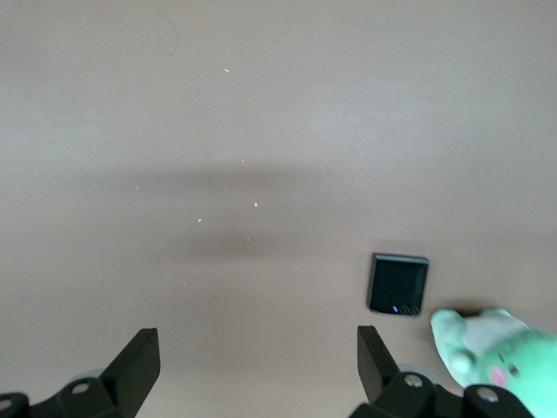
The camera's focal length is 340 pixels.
Q: If you slide a sheet of paper up over the printed photo from its bottom edge, which of the toy or the phone gets hidden first?
A: the toy
Q: Reading the scene right to left like a line of text, which comes first, the phone or the toy?
A: the toy
Q: Splitting the picture with one vertical line so the phone and the toy land on different sides, which side gets the toy: left or right?
A: right
Q: Which of the toy or the phone sits with a smaller gap to the image's upper border?
A: the phone
